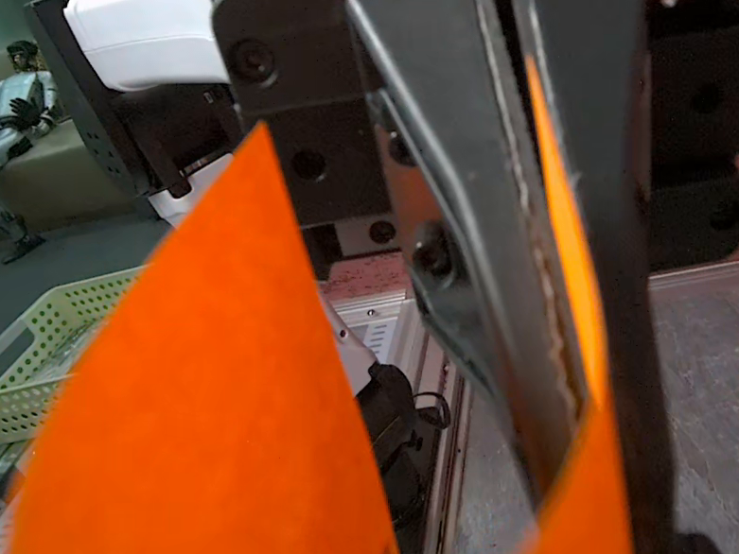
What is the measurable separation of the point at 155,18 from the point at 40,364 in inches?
30.63

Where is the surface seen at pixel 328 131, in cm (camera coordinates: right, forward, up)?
(-0.6, 12.2, 2.6)

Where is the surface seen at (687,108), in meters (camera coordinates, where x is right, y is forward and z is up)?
(0.064, 0.116, 0.032)

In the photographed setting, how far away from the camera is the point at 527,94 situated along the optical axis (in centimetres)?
8.0

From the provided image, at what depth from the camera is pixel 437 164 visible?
0.252ft

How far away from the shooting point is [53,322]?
1042mm

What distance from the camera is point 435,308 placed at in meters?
0.116

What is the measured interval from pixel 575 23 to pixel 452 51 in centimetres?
1.8

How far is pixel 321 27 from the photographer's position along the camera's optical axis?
0.349ft

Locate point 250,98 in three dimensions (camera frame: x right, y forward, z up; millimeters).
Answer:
(-19, 116, 29)

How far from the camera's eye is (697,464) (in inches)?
20.25

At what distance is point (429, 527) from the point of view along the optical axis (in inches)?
23.10

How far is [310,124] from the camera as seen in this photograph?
0.122 m

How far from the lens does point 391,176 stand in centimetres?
11.1

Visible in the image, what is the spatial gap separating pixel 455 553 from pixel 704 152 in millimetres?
500
